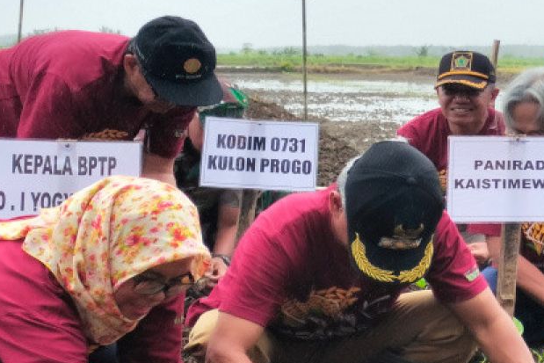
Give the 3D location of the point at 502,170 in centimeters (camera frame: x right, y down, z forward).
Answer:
(78, -4, 407)

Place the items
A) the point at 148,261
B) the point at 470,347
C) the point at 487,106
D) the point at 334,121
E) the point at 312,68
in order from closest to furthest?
the point at 148,261
the point at 470,347
the point at 487,106
the point at 334,121
the point at 312,68

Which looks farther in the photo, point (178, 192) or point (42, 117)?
point (42, 117)

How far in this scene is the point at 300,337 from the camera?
361cm

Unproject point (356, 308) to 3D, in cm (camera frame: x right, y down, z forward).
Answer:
(25, 37, 350)

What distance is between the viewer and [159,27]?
12.3ft

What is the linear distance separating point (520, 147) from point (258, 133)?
136cm

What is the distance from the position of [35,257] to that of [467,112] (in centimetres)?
284

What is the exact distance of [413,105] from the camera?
22354mm

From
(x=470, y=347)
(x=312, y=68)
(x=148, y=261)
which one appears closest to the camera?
(x=148, y=261)

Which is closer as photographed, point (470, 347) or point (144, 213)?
point (144, 213)

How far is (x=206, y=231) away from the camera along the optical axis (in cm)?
579

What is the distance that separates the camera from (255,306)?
3155 mm

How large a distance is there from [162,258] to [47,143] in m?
1.49

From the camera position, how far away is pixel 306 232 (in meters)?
3.22

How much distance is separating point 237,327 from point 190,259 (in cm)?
53

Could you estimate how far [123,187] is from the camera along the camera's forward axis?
2.70 meters

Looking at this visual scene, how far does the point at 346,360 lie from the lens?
3662 millimetres

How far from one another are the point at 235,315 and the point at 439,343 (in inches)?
27.0

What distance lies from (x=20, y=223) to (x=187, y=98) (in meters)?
0.93

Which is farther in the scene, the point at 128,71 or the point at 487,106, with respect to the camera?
the point at 487,106

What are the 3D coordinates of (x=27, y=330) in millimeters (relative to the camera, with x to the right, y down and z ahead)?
(-543, 333, 2704)

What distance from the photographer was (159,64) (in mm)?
3708
